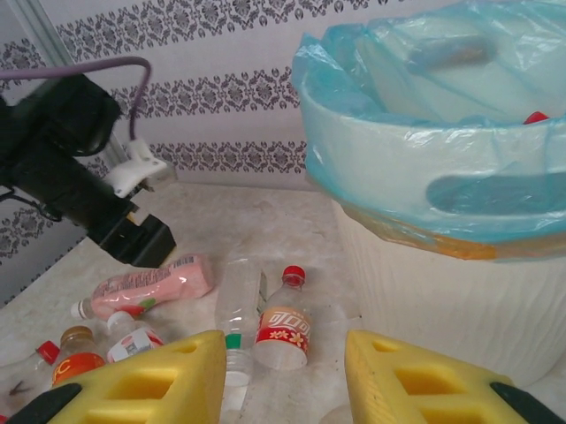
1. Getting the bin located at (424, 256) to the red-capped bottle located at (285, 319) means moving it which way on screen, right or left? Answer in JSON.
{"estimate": "left"}
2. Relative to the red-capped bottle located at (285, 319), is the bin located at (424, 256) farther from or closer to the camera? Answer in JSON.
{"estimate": "closer"}
